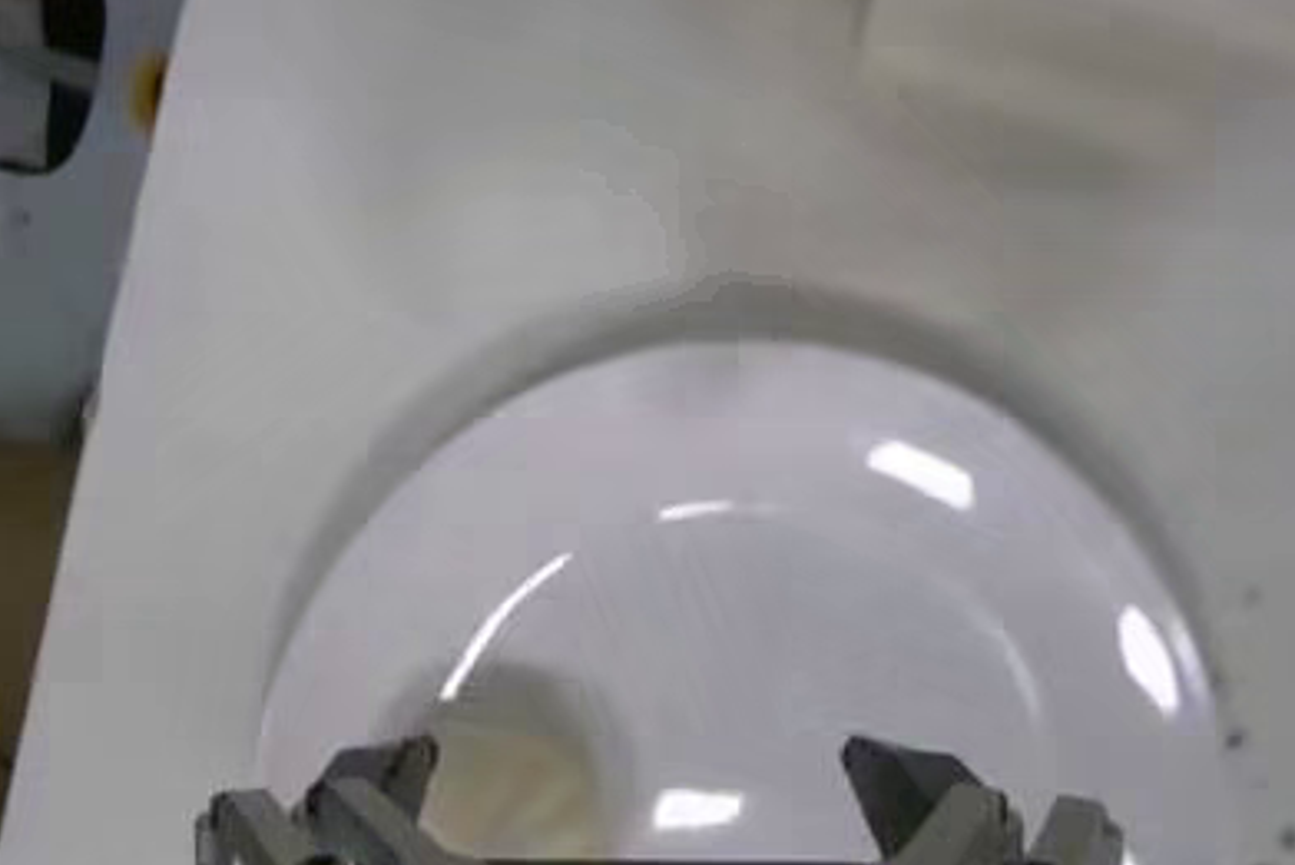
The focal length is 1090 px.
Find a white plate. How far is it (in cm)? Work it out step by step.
Pixel: (746, 555)
Edge pixels: (383, 503), (1230, 812)
Span in the image = √((1230 - 383)² + (812 - 503)²) = 902 px
True span ≈ 29.6 cm
Distance = focal length × true span / span in the image = 1090 × 29.6 / 902 = 35.8 cm
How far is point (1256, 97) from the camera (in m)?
0.380
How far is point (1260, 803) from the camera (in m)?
0.375
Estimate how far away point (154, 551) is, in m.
0.362
